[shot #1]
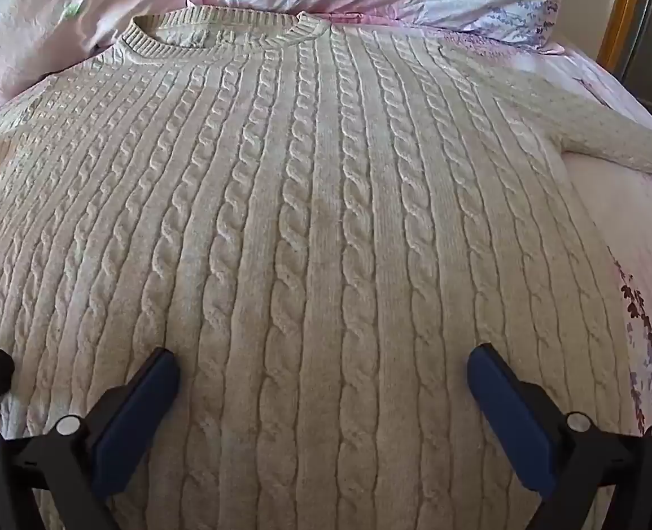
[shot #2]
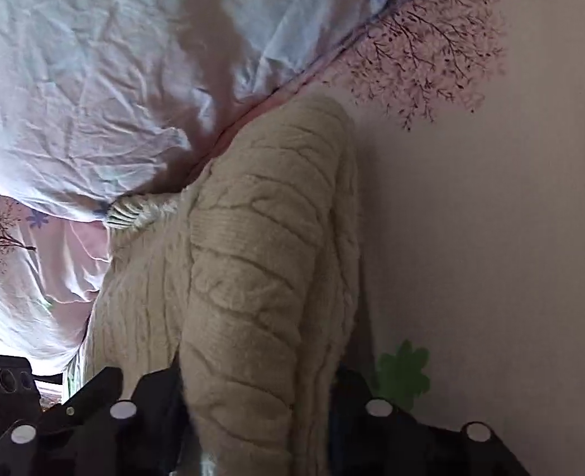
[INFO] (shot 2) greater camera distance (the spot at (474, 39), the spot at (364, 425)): spot at (474, 39)
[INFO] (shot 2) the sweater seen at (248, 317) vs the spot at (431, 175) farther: spot at (431, 175)
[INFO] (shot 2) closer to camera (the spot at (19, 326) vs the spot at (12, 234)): spot at (12, 234)
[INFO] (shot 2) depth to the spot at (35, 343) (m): 0.398
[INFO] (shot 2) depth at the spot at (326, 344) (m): 0.096
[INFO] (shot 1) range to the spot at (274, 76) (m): 0.219
